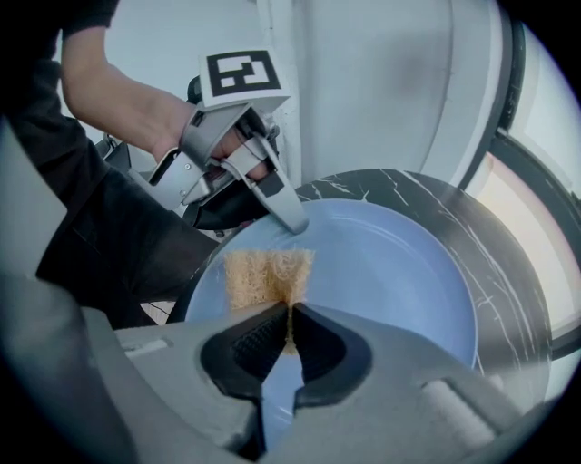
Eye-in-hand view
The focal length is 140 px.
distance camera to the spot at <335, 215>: 15.3 cm
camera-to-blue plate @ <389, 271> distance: 12.2 cm
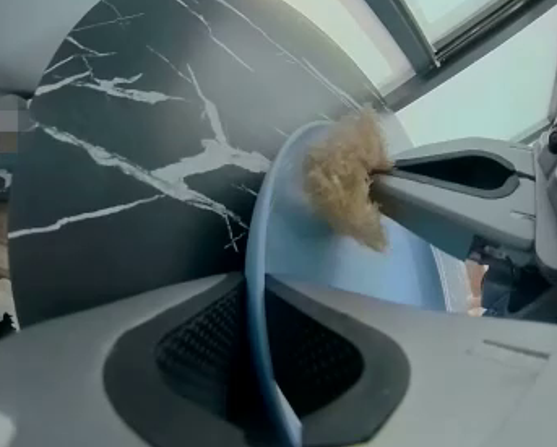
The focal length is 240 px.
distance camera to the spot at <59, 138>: 7.4 cm
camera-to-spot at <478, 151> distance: 13.7 cm
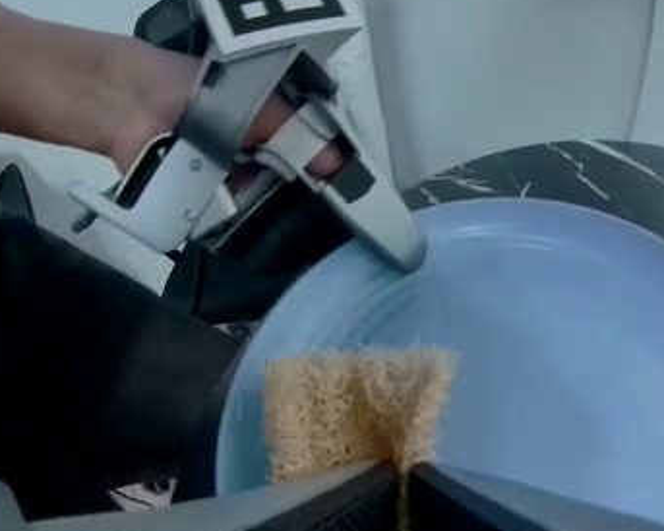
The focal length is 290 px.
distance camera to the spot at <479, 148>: 67.1 cm
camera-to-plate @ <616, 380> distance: 8.8 cm
